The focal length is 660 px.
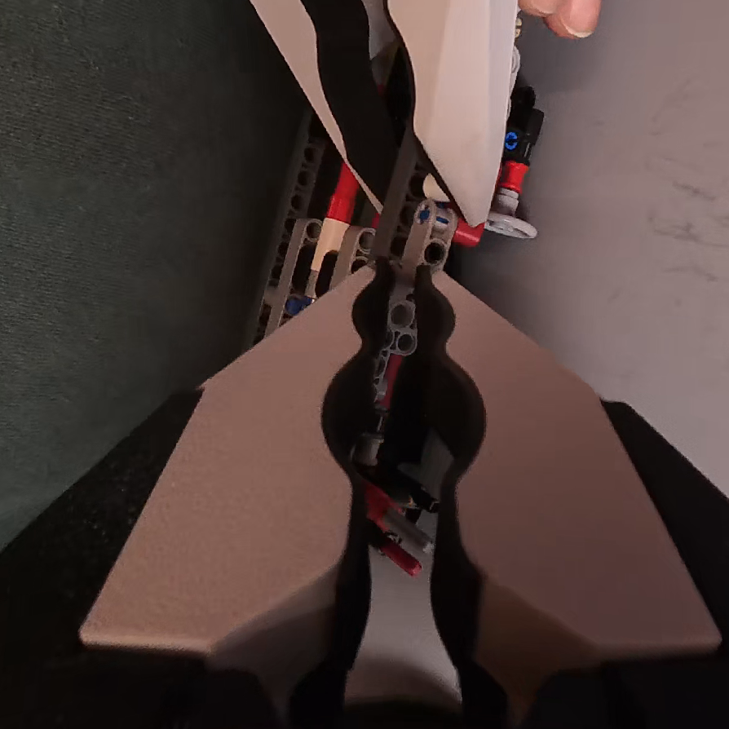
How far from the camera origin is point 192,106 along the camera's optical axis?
0.609 ft

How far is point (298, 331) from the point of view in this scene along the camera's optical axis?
0.360ft

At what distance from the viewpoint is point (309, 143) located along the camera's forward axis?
0.208 m

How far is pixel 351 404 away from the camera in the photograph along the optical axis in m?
0.101

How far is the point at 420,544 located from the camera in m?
0.175

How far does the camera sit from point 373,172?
16.2 cm

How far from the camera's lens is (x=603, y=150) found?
18.8 cm

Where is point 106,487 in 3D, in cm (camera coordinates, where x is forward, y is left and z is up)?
(8.4, 3.1, -1.5)

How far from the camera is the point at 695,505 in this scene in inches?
3.02

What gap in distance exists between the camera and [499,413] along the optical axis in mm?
92
